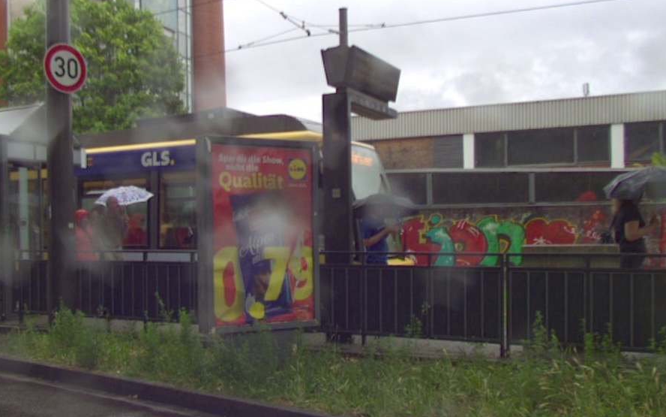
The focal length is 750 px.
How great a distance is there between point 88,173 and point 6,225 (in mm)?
2765

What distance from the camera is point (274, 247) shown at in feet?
24.4

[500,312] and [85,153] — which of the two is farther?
[85,153]

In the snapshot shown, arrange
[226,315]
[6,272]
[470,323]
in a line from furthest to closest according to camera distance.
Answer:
[6,272]
[470,323]
[226,315]

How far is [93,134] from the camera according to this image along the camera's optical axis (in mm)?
12966

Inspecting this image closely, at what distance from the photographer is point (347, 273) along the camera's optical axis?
8.02m

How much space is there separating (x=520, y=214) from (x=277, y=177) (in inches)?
419

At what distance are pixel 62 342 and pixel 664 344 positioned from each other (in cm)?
609

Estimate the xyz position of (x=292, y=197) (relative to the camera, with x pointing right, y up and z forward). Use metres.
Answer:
(-0.41, 0.10, 7.59)

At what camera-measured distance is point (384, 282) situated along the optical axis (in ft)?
25.9

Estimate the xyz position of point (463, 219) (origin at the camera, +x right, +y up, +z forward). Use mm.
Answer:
(2848, -259, 17271)

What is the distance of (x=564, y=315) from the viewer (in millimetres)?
7300

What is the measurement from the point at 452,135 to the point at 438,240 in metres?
7.26

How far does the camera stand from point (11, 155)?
1012cm

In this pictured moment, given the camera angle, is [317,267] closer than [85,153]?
Yes

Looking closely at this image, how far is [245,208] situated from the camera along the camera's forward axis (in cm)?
725

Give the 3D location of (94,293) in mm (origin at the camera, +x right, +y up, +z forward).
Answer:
(-3069, -1064, 9299)

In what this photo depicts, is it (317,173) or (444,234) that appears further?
(444,234)

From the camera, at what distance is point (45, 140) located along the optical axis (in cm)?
1074

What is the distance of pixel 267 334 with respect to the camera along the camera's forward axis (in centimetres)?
665

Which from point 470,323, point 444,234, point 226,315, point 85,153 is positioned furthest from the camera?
point 444,234

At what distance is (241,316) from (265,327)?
62 centimetres

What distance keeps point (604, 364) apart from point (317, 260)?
109 inches
